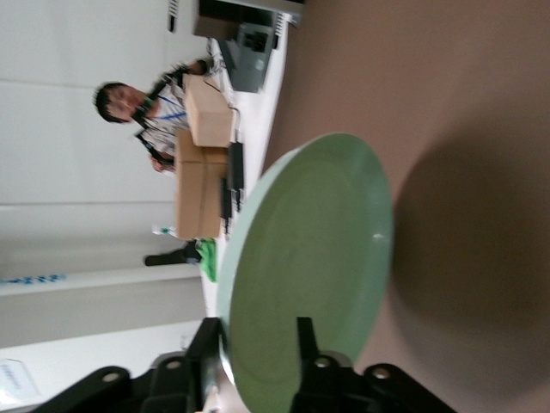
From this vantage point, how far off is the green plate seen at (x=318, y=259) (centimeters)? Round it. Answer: around 22 centimeters
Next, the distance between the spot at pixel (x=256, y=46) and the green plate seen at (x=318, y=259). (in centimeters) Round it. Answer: around 46 centimeters
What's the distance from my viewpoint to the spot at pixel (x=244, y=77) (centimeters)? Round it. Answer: around 60 centimeters
